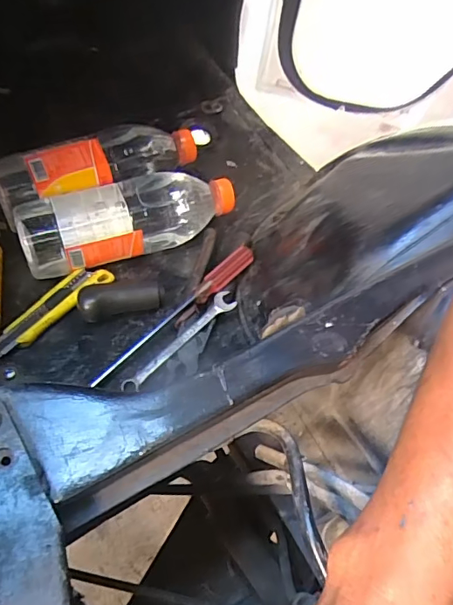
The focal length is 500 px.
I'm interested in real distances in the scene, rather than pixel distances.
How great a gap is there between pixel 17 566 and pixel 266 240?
0.435 metres

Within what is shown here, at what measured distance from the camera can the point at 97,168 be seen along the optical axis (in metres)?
0.574

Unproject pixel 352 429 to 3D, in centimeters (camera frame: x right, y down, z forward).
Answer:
(11.1, 11.6, 44.6)

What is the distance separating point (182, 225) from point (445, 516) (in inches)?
17.83

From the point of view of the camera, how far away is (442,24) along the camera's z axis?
2.363 feet

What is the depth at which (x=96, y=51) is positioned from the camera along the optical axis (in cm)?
76.8

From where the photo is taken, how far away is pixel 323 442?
0.476 meters

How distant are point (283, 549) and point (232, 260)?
0.305 metres

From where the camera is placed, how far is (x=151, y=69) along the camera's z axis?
86.2 centimetres

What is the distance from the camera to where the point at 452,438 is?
0.790 ft

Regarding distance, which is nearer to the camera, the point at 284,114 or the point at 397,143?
the point at 397,143

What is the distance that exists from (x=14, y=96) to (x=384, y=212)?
1.751 ft

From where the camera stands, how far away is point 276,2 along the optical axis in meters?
0.788

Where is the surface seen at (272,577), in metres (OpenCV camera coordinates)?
(0.046, 0.275, 0.474)

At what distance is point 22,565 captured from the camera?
21.4 cm

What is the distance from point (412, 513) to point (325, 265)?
0.852 feet

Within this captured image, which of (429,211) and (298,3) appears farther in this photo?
(298,3)

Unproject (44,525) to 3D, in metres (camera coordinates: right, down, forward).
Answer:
(-0.089, 0.109, 0.225)

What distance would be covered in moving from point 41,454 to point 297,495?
156 millimetres

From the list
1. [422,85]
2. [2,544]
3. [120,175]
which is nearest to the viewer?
[2,544]

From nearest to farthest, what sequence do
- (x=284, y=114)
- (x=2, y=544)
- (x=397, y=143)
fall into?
(x=2, y=544) → (x=397, y=143) → (x=284, y=114)

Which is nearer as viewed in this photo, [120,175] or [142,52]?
[120,175]

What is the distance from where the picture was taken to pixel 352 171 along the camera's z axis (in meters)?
0.527
